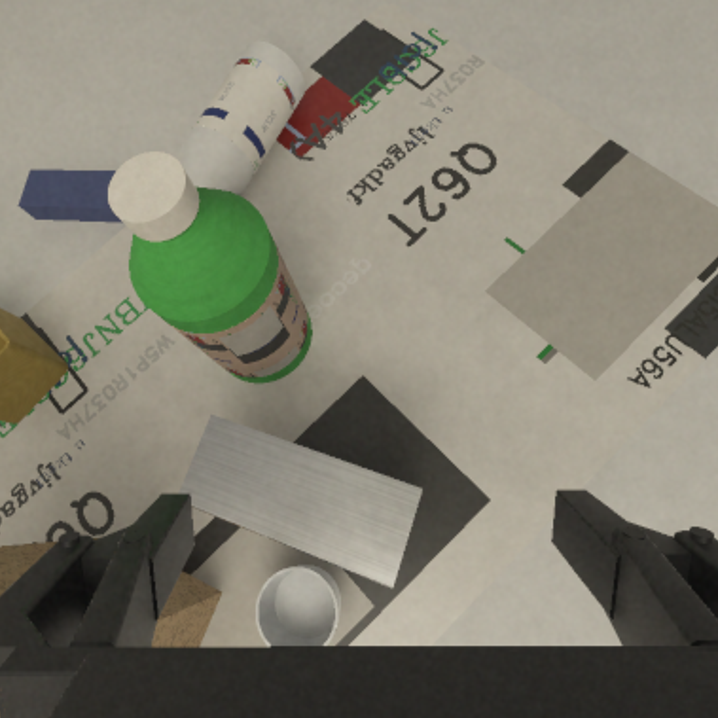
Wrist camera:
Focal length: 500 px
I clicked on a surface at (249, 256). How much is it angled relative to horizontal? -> 57°
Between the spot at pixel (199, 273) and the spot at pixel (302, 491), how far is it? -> 10cm
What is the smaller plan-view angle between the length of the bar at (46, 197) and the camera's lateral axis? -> 6°
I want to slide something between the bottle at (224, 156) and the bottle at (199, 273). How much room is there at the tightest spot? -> 5cm
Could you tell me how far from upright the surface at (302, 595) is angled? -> 90°
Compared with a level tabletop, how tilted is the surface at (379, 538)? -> 0°
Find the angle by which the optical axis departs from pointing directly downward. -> 18°
